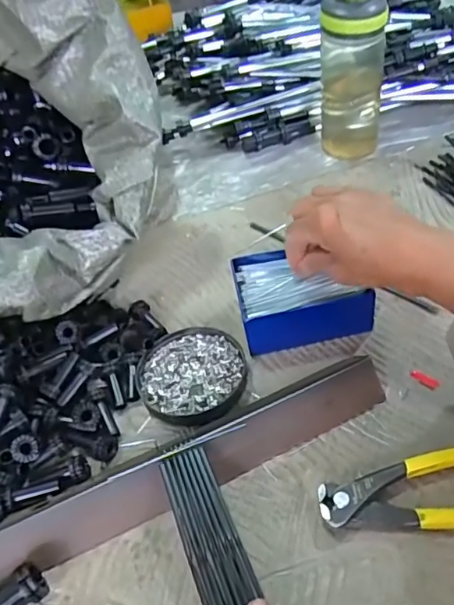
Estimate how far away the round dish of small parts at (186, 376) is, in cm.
42.3
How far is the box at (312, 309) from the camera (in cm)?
45.3
